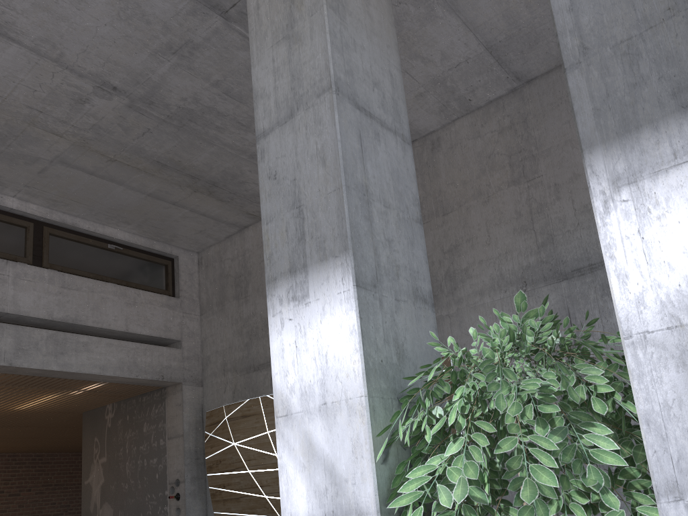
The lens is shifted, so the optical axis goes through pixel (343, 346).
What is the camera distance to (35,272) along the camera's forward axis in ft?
21.0

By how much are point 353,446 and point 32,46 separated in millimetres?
4318

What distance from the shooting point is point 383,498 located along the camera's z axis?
1745 mm

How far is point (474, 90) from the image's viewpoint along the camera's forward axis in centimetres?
537

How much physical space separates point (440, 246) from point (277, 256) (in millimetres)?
3832

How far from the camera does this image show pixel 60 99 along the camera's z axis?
4.97 metres

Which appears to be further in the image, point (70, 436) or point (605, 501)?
point (70, 436)

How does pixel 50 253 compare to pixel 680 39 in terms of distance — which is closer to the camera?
pixel 680 39

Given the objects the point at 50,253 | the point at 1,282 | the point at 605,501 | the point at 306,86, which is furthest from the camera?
the point at 50,253

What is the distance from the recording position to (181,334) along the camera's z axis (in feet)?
25.3

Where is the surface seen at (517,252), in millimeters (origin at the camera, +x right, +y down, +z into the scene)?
(1527, -828, 5201)

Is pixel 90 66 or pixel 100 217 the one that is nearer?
pixel 90 66

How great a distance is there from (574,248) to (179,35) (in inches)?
139

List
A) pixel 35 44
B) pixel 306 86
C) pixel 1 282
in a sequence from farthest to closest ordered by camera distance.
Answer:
1. pixel 1 282
2. pixel 35 44
3. pixel 306 86

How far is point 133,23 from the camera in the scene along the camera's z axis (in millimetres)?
4270

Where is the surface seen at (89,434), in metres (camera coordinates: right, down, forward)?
(-3.83, 1.32, 8.85)

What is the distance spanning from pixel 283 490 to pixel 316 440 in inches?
8.5

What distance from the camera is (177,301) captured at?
25.5 ft

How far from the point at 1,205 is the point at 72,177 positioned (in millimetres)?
877

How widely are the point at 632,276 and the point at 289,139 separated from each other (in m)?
1.33

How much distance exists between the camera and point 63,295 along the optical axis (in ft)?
21.6

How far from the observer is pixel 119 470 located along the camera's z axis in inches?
323

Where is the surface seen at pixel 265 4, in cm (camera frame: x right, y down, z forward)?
(-32, -138, 237)
